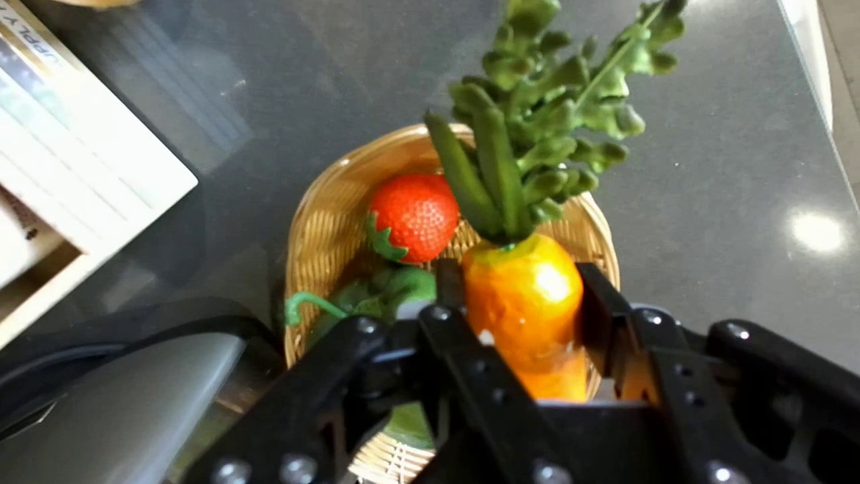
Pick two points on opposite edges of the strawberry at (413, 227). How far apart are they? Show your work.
Real span ≈ 4.2 cm
Opposite edges: (413, 174), (413, 264)
Apparent span = 264 - 174 = 90 px
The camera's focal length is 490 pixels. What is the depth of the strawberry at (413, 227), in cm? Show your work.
Depth = focal length × real span / apparent span = 490 × 4.2 / 90 = 22.9 cm
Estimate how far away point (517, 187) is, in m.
0.14
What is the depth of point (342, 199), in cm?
23.5
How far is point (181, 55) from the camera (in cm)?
24.3
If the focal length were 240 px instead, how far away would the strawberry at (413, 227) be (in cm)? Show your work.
Depth = focal length × real span / apparent span = 240 × 4.2 / 90 = 11.2 cm
